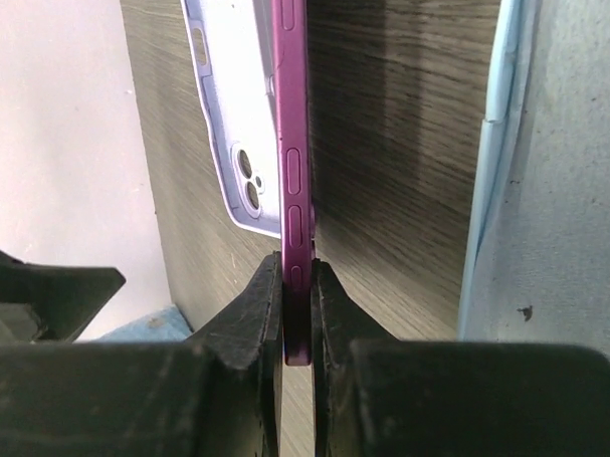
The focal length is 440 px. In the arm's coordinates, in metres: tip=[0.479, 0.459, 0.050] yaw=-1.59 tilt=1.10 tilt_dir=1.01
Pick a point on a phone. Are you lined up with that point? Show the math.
Phone: at (282, 77)
Where the gripper would land if lowered vertically: (356, 249)
Gap right in the image ≈ 0.011 m (measured in the arm's xy plane; from this camera angle, the point appears left of the landing spot)
Gap up in the image ≈ 0.063 m
Image right, in the arm's axes = (cos(yaw), sin(yaw)) = (cos(-1.59), sin(-1.59)) = (-0.019, -1.000)
Image up, in the arm's axes = (-sin(yaw), cos(yaw)) = (1.000, -0.019)
Move = gap right × image right + gap up × image up = 0.011 × (-0.019, -1.000) + 0.063 × (1.000, -0.019) = (0.063, -0.012) m
Goal = tip + move = (0.479, 0.459) + (0.063, -0.012) = (0.542, 0.447) m
Distance to move = √(0.063² + (-0.012)²) = 0.064 m
Lined up (within 0.02 m)? 0.064 ≥ 0.02, so no
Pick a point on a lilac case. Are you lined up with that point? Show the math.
Lilac case: at (224, 0)
Where the gripper would land if lowered vertically: (356, 249)
Gap right in the image ≈ -0.096 m
Gap up in the image ≈ 0.087 m
Image right, in the arm's axes = (cos(yaw), sin(yaw)) = (cos(-1.59), sin(-1.59)) = (-0.019, -1.000)
Image up, in the arm's axes = (-sin(yaw), cos(yaw)) = (1.000, -0.019)
Move = gap right × image right + gap up × image up = -0.096 × (-0.019, -1.000) + 0.087 × (1.000, -0.019) = (0.089, 0.094) m
Goal = tip + move = (0.479, 0.459) + (0.089, 0.094) = (0.568, 0.553) m
Distance to move = √(0.089² + 0.094²) = 0.129 m
Lined up (within 0.02 m)? 0.129 ≥ 0.02, so no
